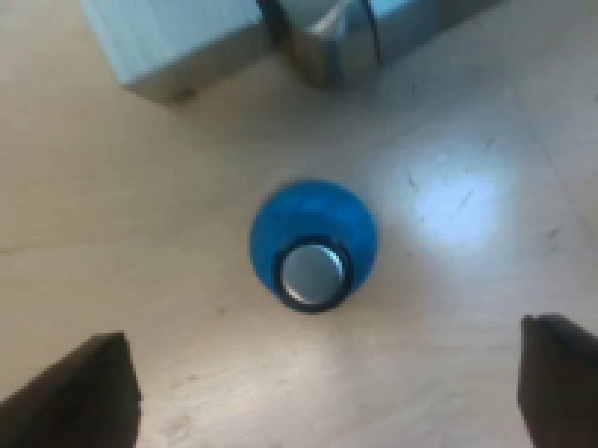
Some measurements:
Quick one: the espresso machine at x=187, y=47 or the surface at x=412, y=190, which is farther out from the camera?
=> surface at x=412, y=190
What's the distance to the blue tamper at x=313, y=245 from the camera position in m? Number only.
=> 0.166
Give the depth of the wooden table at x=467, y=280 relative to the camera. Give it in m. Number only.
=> 0.236
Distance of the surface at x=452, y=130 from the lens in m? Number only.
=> 0.231
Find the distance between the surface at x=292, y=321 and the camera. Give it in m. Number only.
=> 0.240
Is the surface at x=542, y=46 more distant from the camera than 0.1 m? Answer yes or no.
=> yes
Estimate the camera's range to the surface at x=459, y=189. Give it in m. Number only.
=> 0.233
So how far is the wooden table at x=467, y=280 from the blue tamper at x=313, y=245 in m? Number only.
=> 0.096
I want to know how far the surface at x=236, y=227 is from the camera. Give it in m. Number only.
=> 0.237
